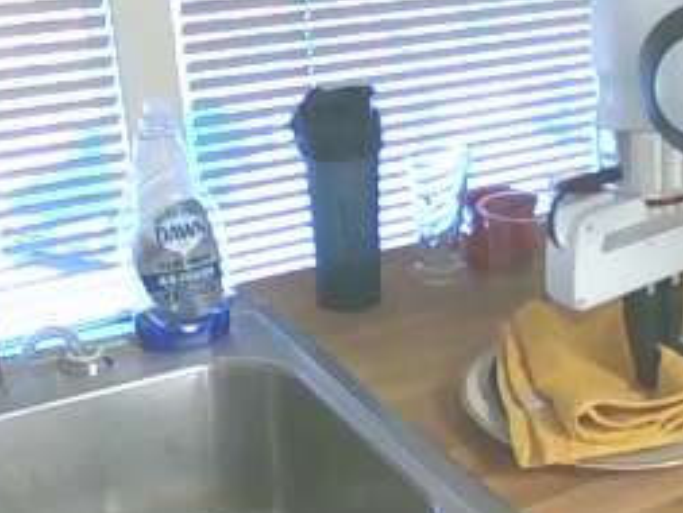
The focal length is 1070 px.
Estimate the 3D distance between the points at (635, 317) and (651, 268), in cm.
5.3
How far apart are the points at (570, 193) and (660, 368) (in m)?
0.188
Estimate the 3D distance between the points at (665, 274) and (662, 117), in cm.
20.8
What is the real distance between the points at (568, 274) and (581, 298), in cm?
2.2
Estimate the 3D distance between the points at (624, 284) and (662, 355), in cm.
9.1
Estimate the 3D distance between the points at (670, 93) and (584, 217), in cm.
14.1
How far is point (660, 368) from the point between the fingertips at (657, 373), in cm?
1.7
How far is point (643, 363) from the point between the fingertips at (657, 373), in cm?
1.7
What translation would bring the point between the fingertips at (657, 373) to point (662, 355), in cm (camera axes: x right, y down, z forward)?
0.0, -1.6, -1.9
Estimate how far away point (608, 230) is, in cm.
80.0
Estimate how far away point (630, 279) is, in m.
0.823
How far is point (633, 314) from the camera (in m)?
0.872
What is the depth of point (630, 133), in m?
0.782
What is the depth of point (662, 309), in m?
0.864
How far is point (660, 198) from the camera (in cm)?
80.7
